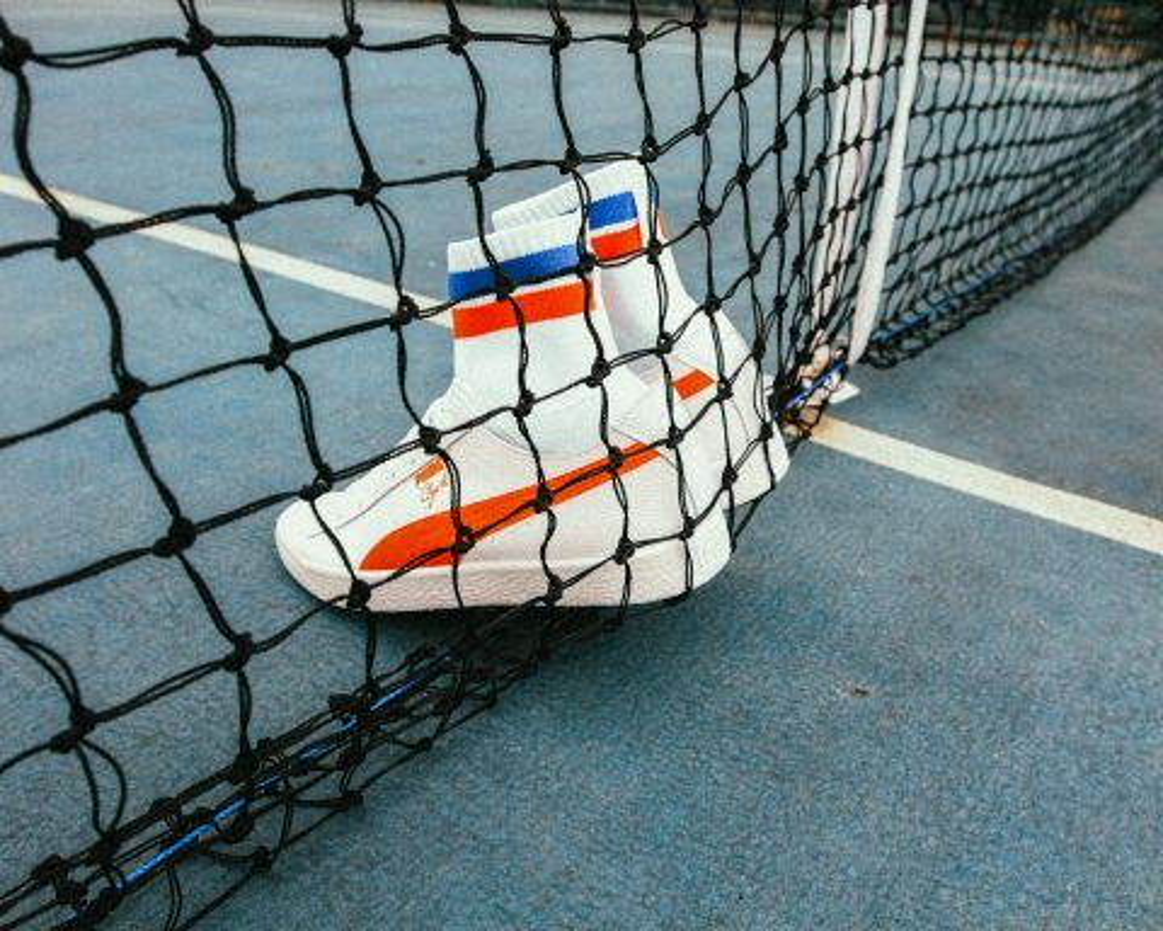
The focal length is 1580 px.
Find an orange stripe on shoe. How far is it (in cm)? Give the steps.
Pixel: (490, 515)
Edge pixels: (359, 568), (657, 452)
Apparent size = √((657 - 359)² + (568 - 452)²) = 320 px
True size ≈ 20.5 cm
Depth = focal length · true size / apparent size = 1580 · 20.5 / 320 = 101.2 cm
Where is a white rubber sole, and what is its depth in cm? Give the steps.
Pixel: (529, 575)
Edge pixels: (301, 585), (723, 566)
Apparent size = √((723 - 301)² + (585 - 566)²) = 422 px
True size ≈ 27.1 cm
Depth = focal length · true size / apparent size = 1580 · 27.1 / 422 = 101.5 cm
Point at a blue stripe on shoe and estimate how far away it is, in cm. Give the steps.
Pixel: (514, 270)
Edge pixels: (449, 289), (580, 255)
Apparent size = √((580 - 449)² + (289 - 255)²) = 135 px
True size ≈ 8.1 cm
Depth = focal length · true size / apparent size = 1580 · 8.1 / 135 = 94.8 cm
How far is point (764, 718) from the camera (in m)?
1.002
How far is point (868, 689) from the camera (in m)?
1.030
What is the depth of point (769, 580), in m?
1.134
